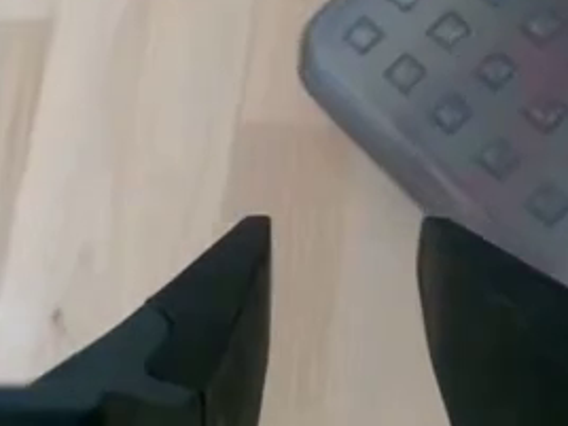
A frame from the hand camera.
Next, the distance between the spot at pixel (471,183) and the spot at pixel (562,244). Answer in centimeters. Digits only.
2.7
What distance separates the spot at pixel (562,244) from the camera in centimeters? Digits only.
17.2
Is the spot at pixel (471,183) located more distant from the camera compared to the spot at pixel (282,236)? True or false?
False.
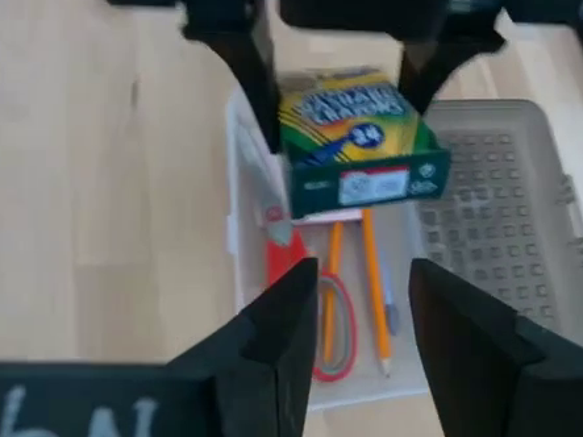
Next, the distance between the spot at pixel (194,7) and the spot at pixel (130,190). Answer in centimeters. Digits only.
16.2
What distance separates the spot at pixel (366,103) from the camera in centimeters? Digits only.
20.0
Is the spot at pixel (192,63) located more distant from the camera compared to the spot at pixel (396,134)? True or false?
True.
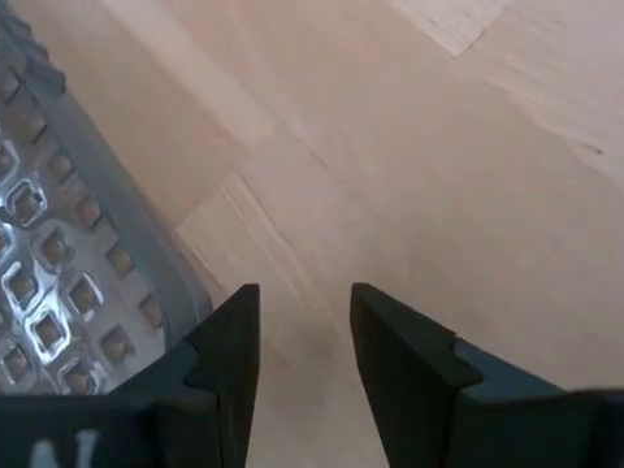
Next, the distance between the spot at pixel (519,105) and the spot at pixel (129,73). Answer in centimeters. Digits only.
11.9
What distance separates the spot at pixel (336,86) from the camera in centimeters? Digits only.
12.5
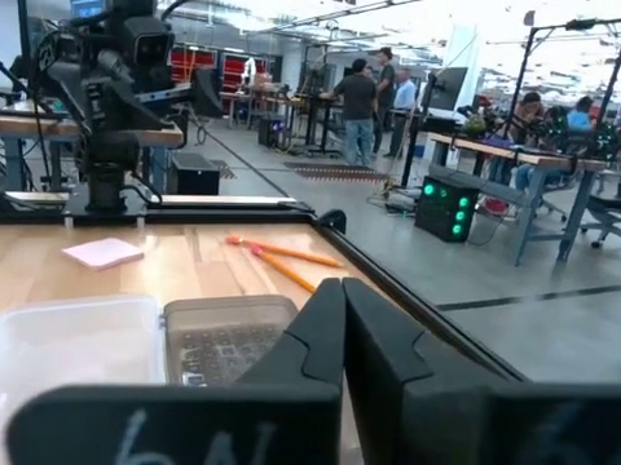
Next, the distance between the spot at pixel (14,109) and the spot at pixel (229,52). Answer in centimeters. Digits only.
348.7
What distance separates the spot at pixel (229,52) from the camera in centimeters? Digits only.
495.6
